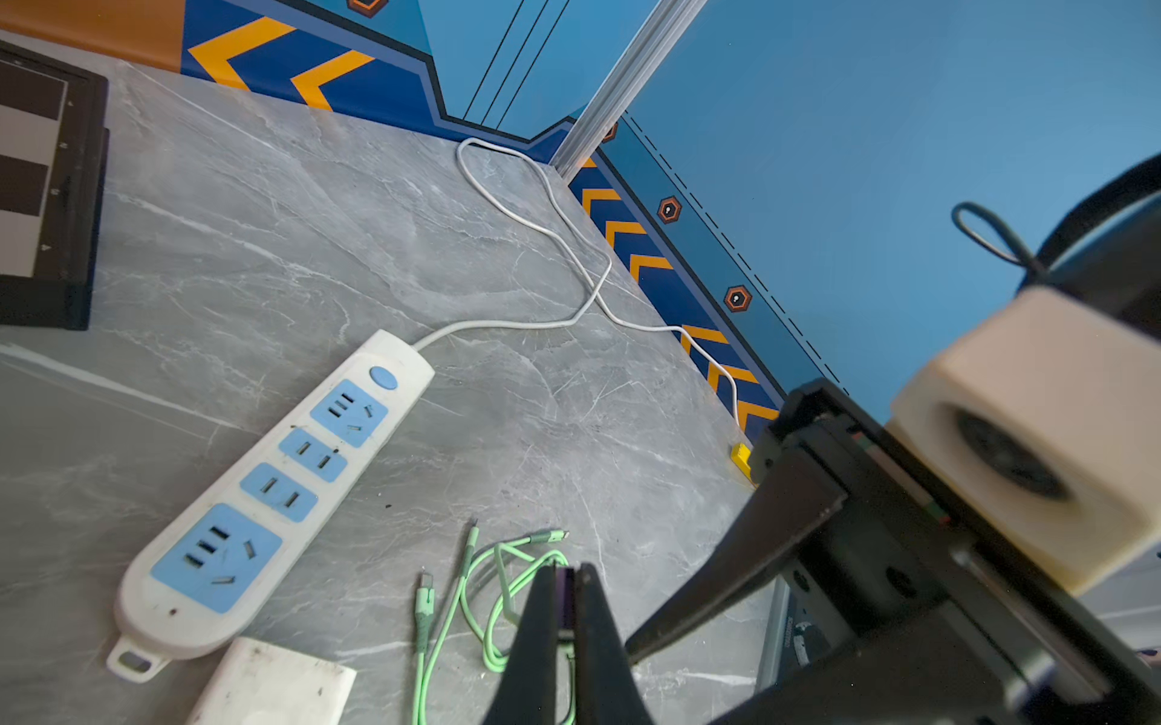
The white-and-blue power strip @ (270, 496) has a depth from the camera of 0.204 m.
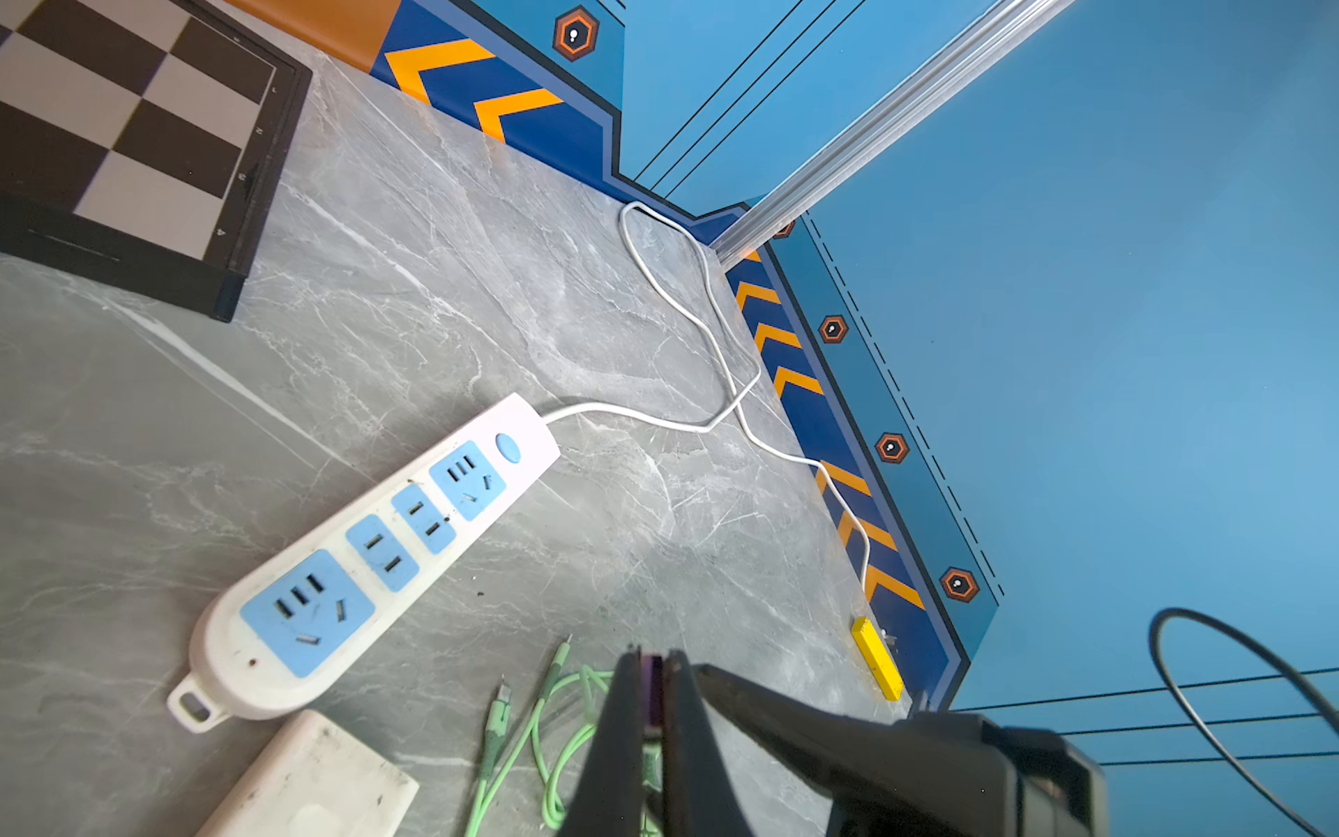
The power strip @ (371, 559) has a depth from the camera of 0.207 m.
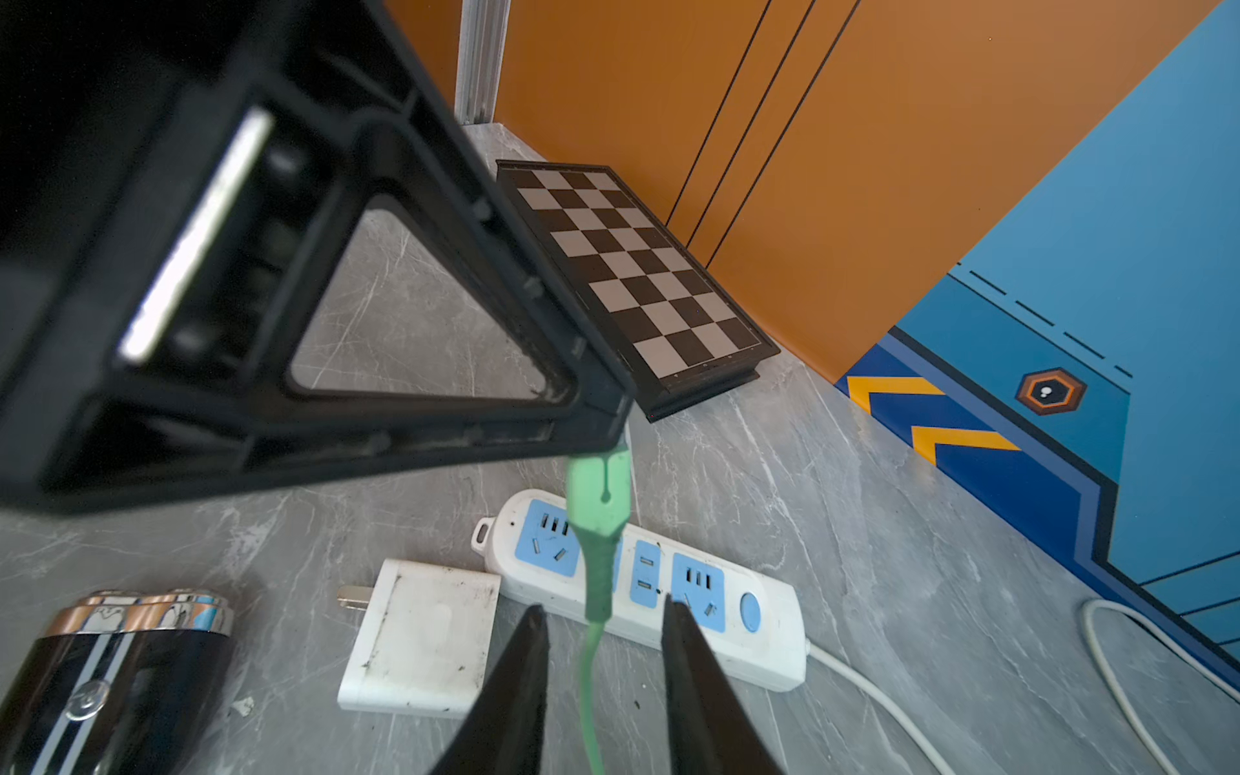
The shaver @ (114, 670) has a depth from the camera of 0.152 m.
